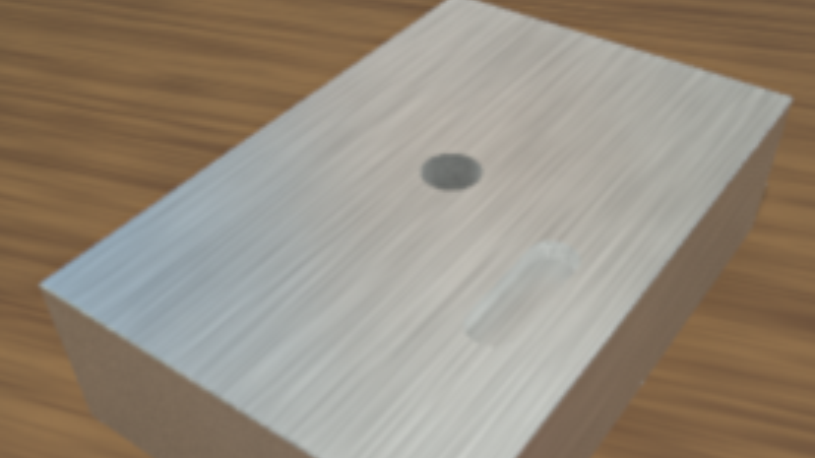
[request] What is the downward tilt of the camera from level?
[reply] 40 deg
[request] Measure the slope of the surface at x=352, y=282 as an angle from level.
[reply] 0 deg
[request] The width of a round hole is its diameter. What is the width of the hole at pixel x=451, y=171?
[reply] 2.0 cm
